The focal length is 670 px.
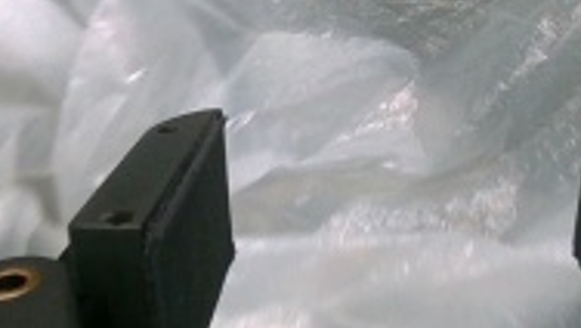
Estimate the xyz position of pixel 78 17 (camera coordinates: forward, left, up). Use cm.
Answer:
(18.3, 5.4, 3.8)

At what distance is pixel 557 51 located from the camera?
185 millimetres

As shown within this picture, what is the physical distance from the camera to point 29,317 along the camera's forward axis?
7.0 centimetres

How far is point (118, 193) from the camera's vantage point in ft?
0.278

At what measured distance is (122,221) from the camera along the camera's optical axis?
0.261ft

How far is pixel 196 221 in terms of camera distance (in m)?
0.092

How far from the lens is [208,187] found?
98mm

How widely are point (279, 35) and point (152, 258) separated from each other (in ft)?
0.481

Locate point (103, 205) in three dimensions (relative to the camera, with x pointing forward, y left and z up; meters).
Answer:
(0.082, 0.022, -0.005)

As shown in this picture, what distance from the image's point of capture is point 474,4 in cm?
19.9

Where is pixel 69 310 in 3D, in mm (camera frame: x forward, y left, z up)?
(71, 22, -15)

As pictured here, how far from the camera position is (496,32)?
19.7cm

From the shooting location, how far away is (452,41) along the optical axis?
0.671 ft
